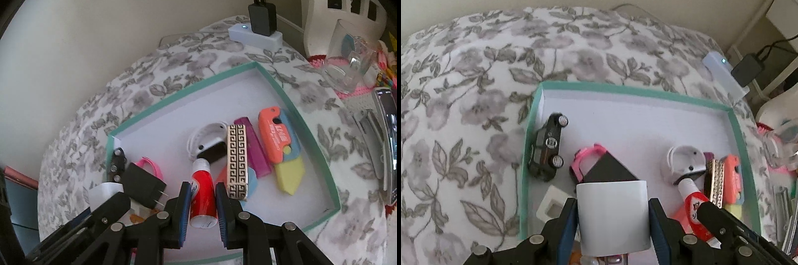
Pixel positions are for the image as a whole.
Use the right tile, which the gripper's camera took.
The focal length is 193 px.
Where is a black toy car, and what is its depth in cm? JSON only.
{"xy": [547, 147], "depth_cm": 17.6}
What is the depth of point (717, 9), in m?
0.353
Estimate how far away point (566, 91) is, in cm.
22.7
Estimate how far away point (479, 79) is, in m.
0.228
